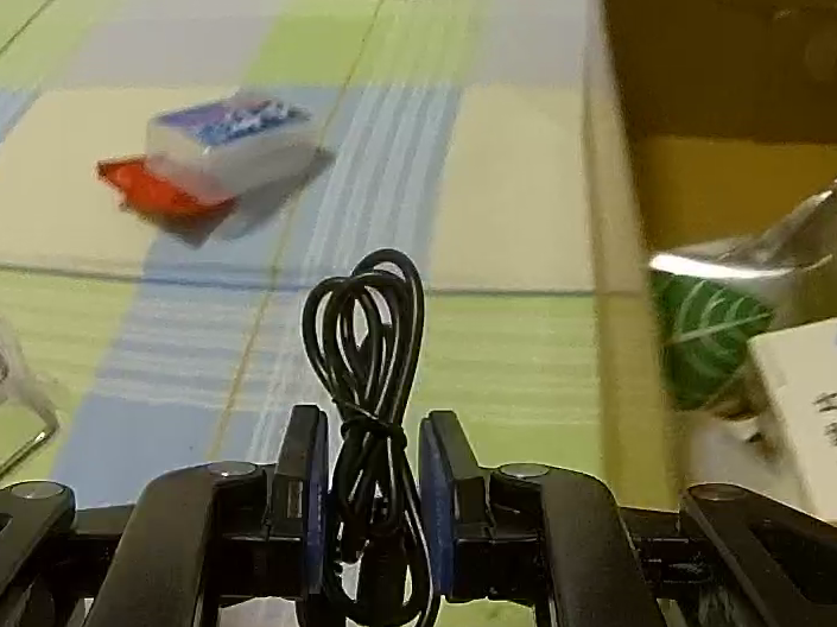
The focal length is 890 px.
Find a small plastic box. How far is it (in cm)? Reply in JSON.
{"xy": [219, 150], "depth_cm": 43.0}
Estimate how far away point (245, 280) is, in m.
0.43
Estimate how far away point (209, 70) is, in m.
0.58
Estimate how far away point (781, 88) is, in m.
0.44
